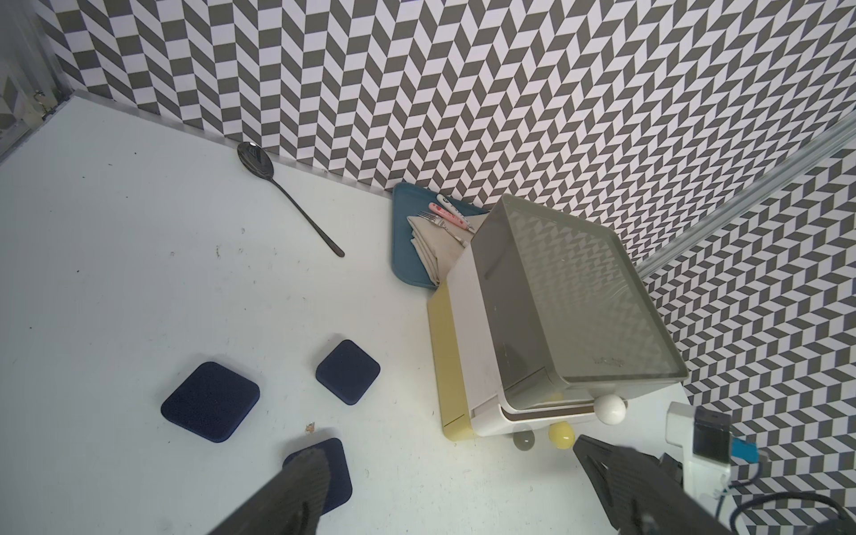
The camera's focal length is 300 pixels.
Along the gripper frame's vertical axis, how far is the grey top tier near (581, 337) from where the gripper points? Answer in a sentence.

It's 7.9 cm down.

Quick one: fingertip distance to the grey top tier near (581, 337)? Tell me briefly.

approx 22.2 cm

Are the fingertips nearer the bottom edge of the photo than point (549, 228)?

Yes.

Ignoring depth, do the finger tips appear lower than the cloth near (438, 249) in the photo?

Yes.

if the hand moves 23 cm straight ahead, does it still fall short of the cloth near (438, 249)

Yes.

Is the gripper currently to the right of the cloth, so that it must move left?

Yes.

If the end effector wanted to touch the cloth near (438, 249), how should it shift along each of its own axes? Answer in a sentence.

It's 2.4 cm left, 8.8 cm down and 41.3 cm forward in the gripper's frame.

